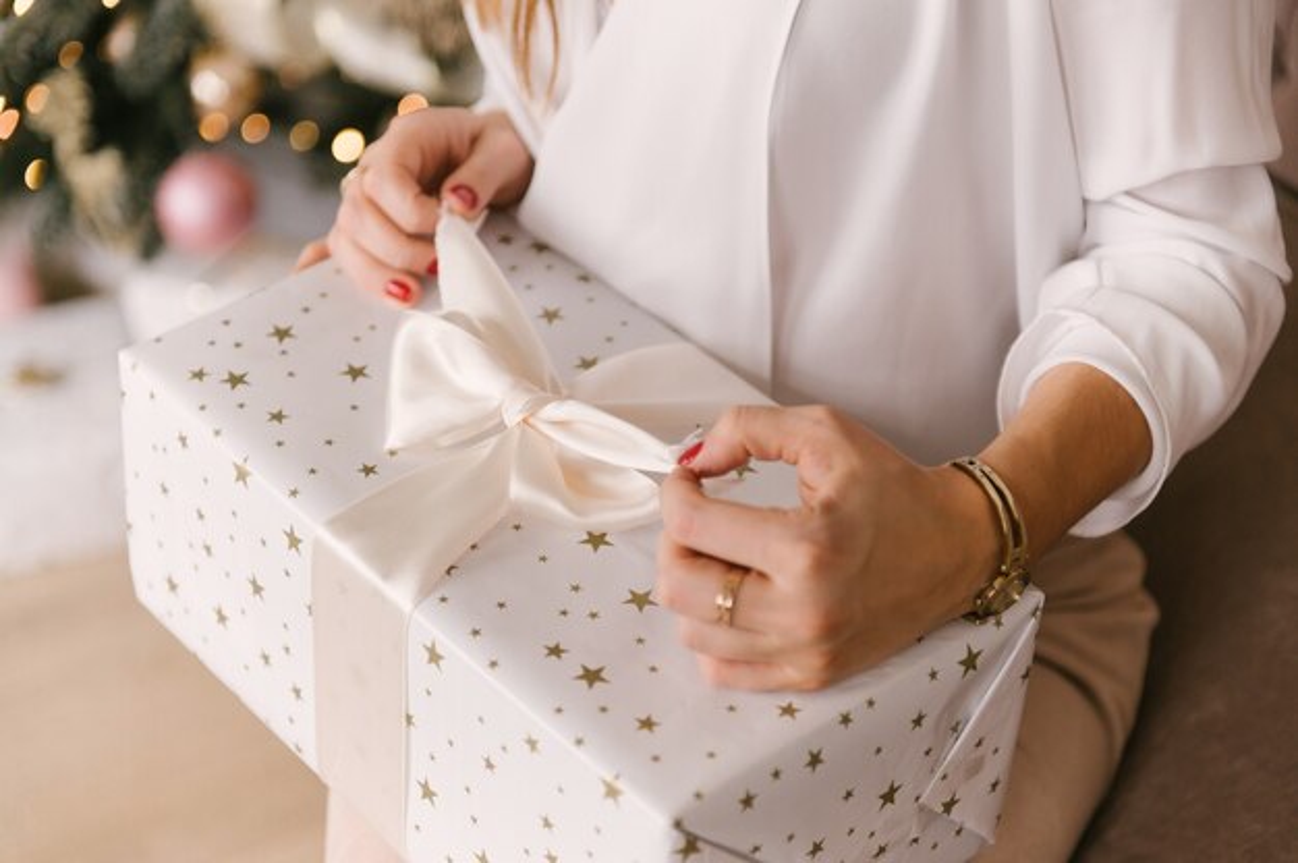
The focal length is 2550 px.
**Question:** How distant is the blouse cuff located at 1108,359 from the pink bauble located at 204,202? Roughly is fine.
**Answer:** Roughly 0.9 m.

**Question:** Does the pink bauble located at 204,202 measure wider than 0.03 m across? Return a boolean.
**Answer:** True

